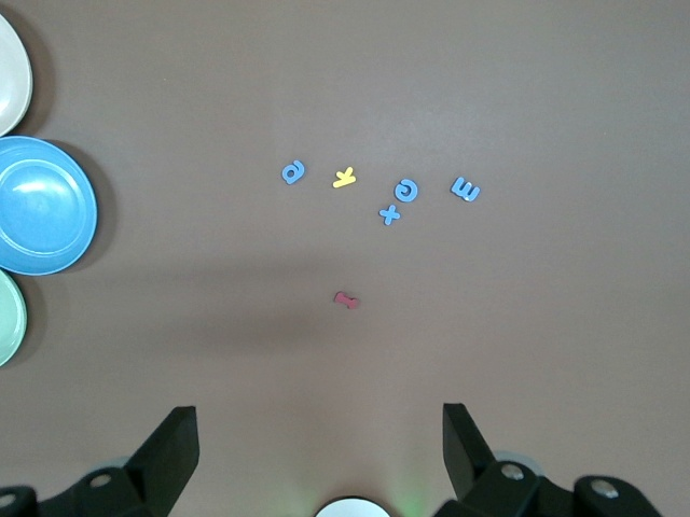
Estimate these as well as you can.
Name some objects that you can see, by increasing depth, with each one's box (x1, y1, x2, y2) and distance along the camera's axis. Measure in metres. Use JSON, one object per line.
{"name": "blue foam letter", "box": [282, 160, 305, 185], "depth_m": 0.602}
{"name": "blue foam letter", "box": [451, 177, 481, 201], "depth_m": 0.604}
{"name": "blue foam letter", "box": [395, 179, 418, 202], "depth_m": 0.606}
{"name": "blue plate", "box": [0, 137, 97, 276], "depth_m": 0.609}
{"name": "green plate", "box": [0, 270, 27, 366], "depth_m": 0.627}

